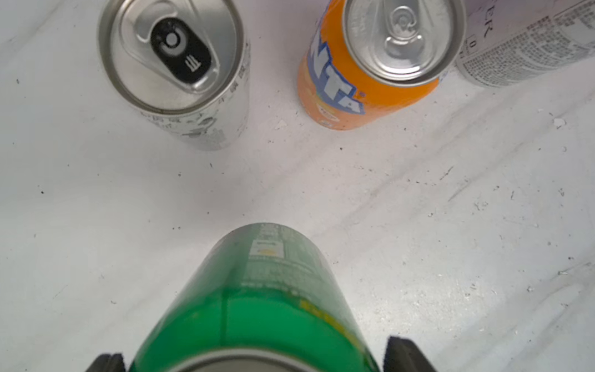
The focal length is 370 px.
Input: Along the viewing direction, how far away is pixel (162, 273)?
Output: 0.265 m
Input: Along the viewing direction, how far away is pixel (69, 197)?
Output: 0.250 m
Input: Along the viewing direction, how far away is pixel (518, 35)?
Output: 0.235 m
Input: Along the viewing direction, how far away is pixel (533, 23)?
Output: 0.223 m
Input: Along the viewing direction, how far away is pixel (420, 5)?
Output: 0.172 m
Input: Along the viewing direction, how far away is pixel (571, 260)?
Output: 0.317 m
